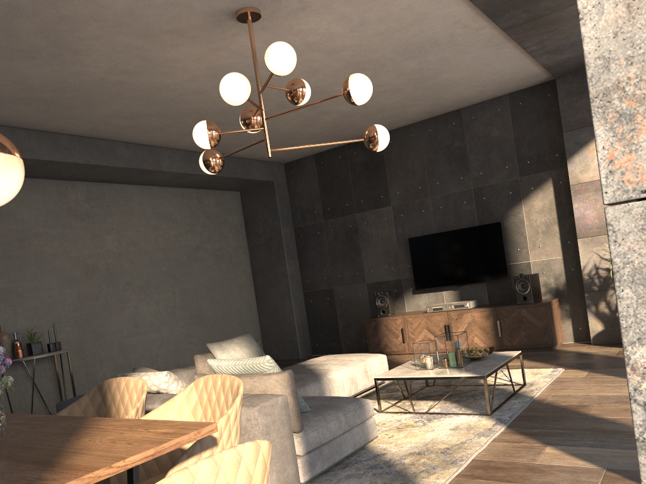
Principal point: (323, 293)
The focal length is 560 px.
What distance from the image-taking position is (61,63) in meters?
4.19

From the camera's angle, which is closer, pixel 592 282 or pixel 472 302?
pixel 592 282

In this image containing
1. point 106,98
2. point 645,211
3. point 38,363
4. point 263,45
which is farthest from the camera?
point 38,363

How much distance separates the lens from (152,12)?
3637 millimetres

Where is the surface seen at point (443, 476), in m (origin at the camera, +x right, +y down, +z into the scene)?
(0.65, 0.99, 3.01)

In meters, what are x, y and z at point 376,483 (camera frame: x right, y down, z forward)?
(0.29, 1.04, 3.06)

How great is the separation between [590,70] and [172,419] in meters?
2.15

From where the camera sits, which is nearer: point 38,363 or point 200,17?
point 200,17

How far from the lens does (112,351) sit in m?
6.80

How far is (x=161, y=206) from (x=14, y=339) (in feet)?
8.82

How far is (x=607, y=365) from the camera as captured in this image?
5.13 meters

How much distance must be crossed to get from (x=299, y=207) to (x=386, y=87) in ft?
10.2

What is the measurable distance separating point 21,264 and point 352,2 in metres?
4.42

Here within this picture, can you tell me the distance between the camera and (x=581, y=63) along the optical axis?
5826 millimetres

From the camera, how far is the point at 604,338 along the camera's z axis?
6.19m

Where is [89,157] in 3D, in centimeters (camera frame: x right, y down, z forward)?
(-251, -146, 599)

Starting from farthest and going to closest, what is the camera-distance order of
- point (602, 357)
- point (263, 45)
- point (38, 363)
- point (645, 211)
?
point (38, 363) > point (602, 357) > point (263, 45) > point (645, 211)

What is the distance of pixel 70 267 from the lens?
647cm

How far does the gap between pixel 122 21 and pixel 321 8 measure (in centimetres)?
136

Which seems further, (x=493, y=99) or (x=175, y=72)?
(x=493, y=99)

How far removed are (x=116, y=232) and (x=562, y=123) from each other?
215 inches

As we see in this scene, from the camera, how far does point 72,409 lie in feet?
8.92

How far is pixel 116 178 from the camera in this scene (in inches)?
268
